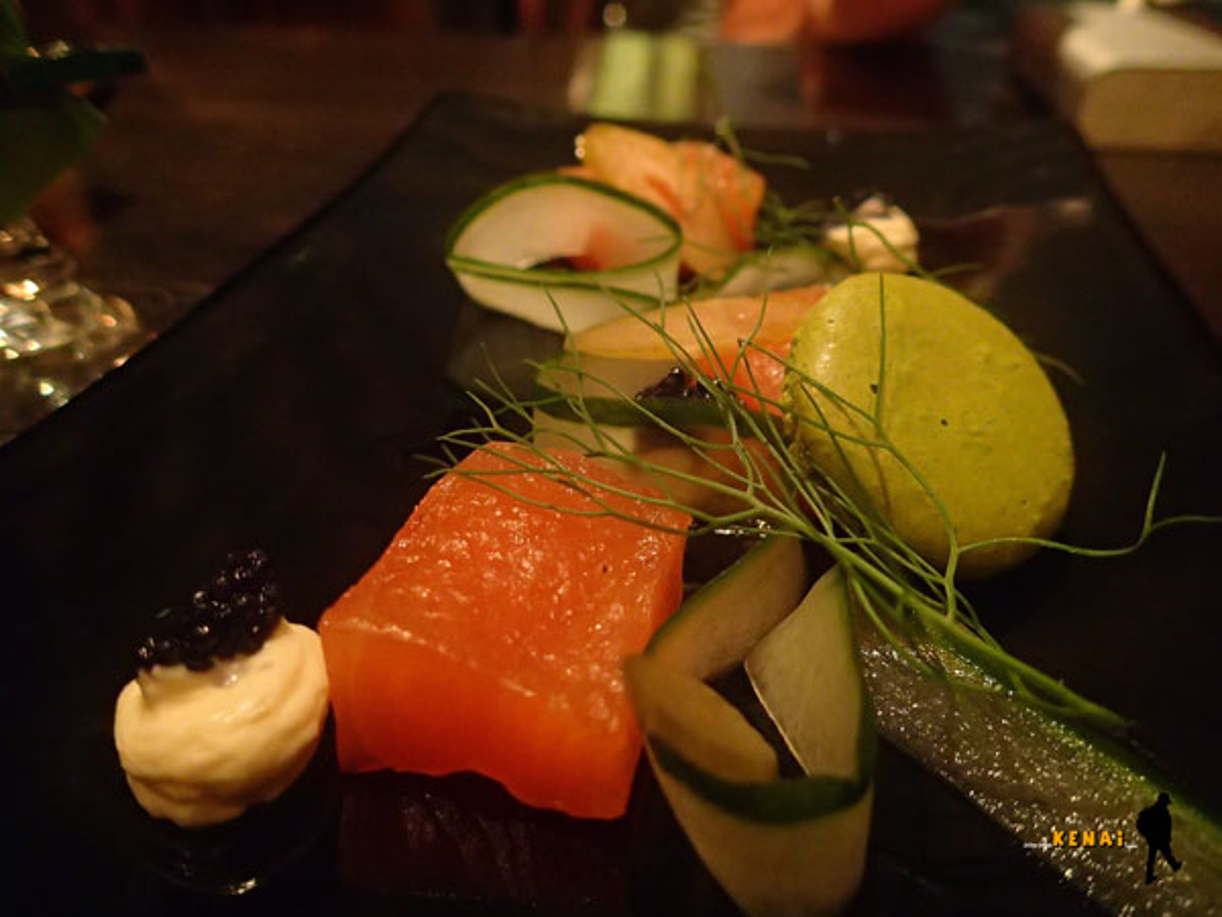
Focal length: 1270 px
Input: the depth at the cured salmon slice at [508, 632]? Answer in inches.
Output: Close to 5.2 in.
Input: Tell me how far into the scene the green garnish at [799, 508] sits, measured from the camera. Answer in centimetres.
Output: 15.2 cm from the camera.
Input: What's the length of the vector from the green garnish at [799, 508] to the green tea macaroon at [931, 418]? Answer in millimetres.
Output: About 19 mm.
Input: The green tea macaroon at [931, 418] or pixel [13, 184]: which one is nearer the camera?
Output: The green tea macaroon at [931, 418] is in front.
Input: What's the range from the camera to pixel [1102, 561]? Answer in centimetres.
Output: Close to 15.3 cm.
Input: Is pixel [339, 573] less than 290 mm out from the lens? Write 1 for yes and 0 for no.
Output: 1
